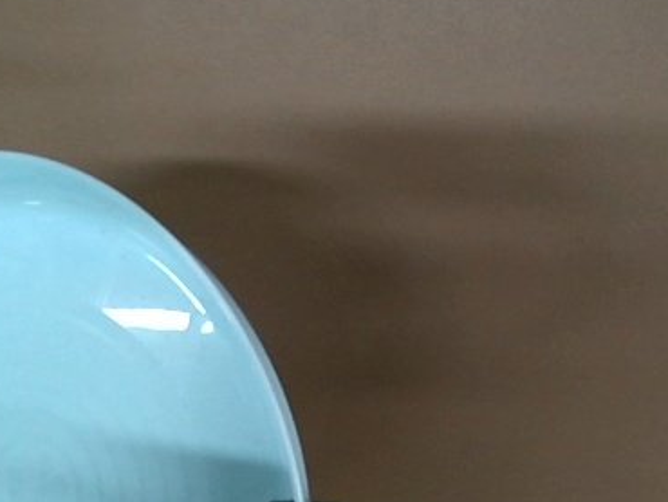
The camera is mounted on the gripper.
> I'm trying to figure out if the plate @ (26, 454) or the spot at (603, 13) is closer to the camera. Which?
the plate @ (26, 454)
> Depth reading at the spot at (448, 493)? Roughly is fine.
0.33 metres
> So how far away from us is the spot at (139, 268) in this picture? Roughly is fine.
0.17 metres
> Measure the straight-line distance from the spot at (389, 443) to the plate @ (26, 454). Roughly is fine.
0.18 metres
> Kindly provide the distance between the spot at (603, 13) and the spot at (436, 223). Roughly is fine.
0.10 metres
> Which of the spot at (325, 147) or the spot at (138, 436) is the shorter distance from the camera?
the spot at (138, 436)
